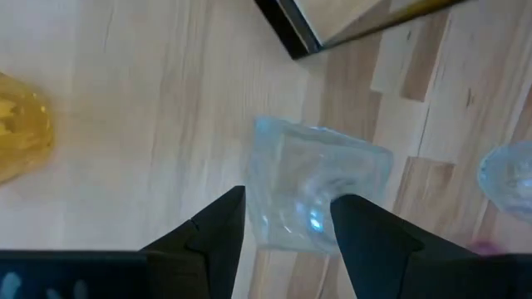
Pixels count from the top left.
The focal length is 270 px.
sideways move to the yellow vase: 5 in to the left
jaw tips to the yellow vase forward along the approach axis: 1 in
